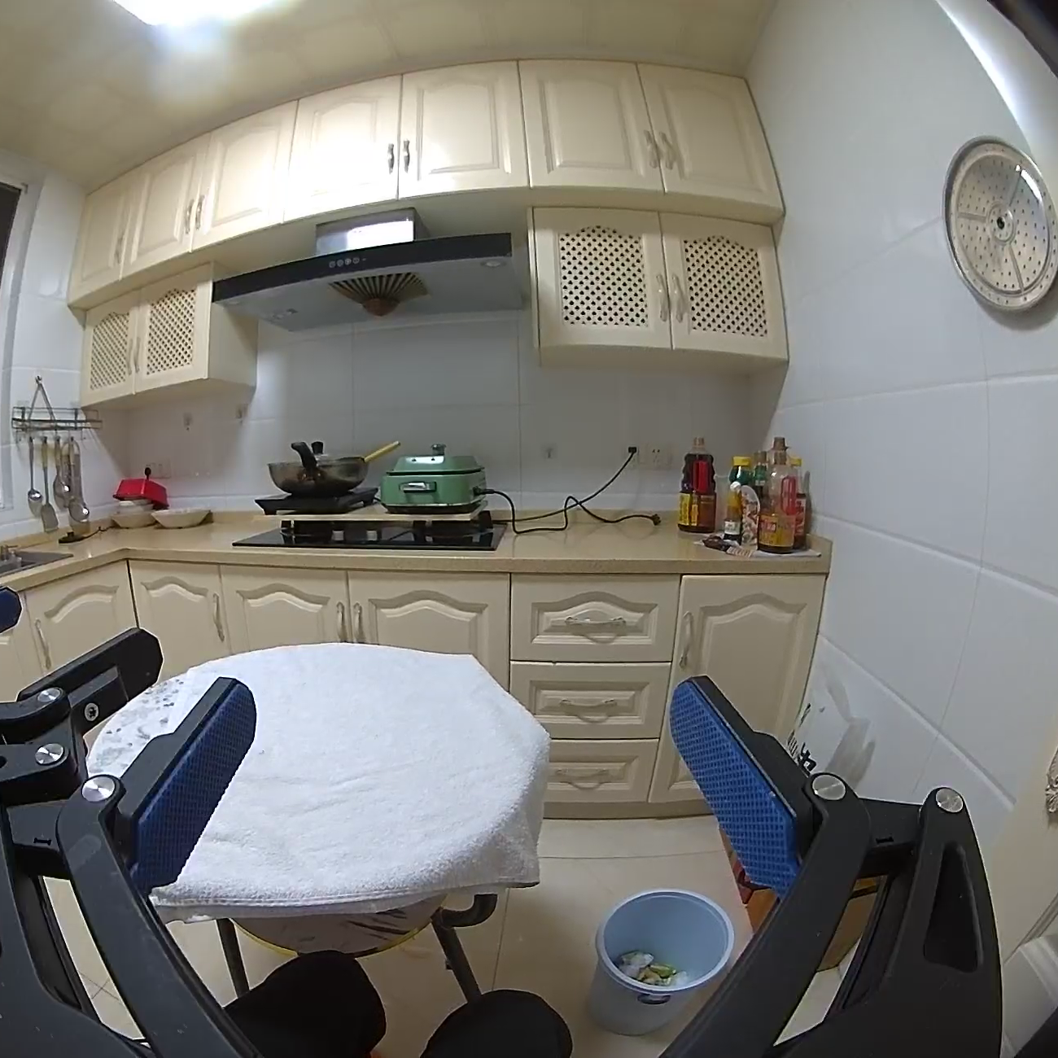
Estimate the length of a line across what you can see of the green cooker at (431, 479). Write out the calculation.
True size ≈ 27.7 cm
Endpoints: (382, 479), (486, 479)
Size in pixels = 486 - 382 = 104 px
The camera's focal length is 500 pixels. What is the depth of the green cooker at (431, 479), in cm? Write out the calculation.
Distance from the camera = focal length · true size / size in pixels = 500 · 27.7 / 104 = 133.2 cm
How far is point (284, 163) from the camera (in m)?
1.174
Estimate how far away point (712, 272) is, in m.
1.132
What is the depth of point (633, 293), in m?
1.186
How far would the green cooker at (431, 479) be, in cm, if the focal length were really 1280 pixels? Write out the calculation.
Distance from the camera = focal length · true size / size in pixels = 1280 · 27.7 / 104 = 340.9 cm
